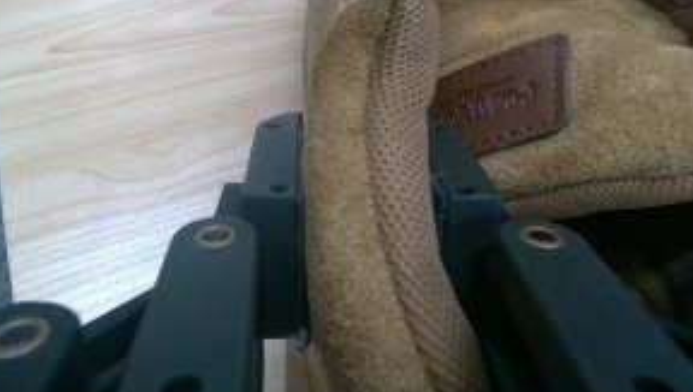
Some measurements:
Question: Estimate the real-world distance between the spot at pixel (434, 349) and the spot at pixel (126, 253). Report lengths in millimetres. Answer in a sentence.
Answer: distance from the spot at pixel (434, 349) to the spot at pixel (126, 253) is roughly 157 mm

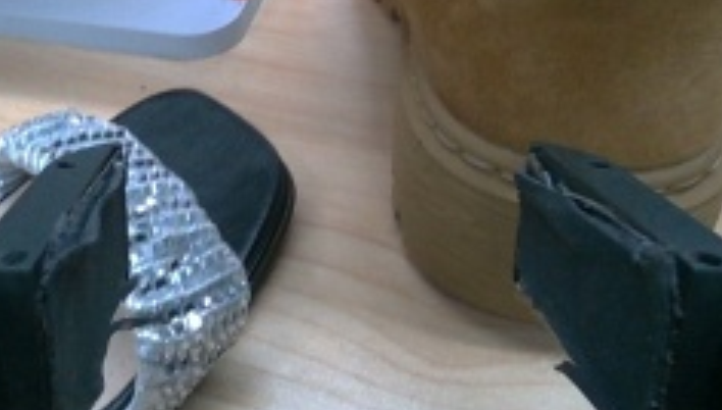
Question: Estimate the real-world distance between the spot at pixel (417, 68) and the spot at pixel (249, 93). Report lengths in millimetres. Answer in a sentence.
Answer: distance from the spot at pixel (417, 68) to the spot at pixel (249, 93) is roughly 85 mm

